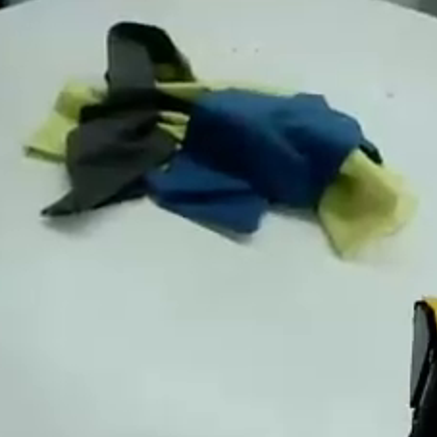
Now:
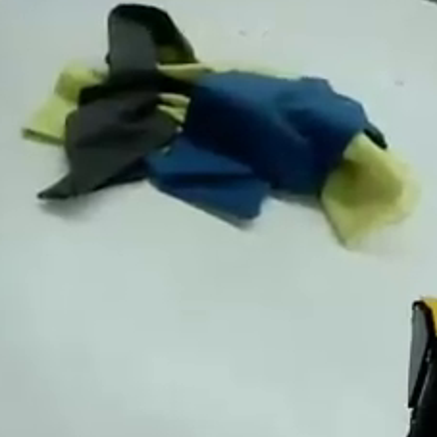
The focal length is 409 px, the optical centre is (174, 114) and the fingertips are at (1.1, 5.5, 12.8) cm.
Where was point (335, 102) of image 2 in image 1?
[332, 119]
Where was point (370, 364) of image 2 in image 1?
[367, 374]
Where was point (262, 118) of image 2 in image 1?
[259, 135]
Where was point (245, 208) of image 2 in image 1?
[244, 223]
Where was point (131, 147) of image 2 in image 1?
[131, 165]
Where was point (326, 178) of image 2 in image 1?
[323, 192]
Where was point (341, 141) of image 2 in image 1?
[338, 157]
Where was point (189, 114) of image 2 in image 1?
[188, 132]
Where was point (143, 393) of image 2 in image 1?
[142, 404]
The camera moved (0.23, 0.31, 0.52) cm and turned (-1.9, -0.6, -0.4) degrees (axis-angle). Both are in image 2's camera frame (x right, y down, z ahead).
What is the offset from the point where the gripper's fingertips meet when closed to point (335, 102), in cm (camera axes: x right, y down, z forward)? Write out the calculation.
Same point in image 1: (332, 119)
Lens distortion: too large to triangulate
Depth by eye ≈ 29.6 cm
Right of the camera ≈ 12.4 cm
Down from the camera ≈ -0.9 cm
From the fingertips = (right, down, depth) - fingertips = (12.4, -0.9, 29.6) - (1.1, 5.5, 12.8) = (11.3, -6.4, 16.8) cm
Between the fingers? no
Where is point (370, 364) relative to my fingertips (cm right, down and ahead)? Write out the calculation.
Same point in image 1: (367, 374)
Lens distortion: too large to triangulate
Depth by eye ≈ 17.8 cm
Right of the camera ≈ 11.0 cm
Down from the camera ≈ 14.0 cm
From the fingertips = (right, down, depth) - fingertips = (11.0, 14.0, 17.8) - (1.1, 5.5, 12.8) = (9.9, 8.5, 5.0) cm
Between the fingers? no
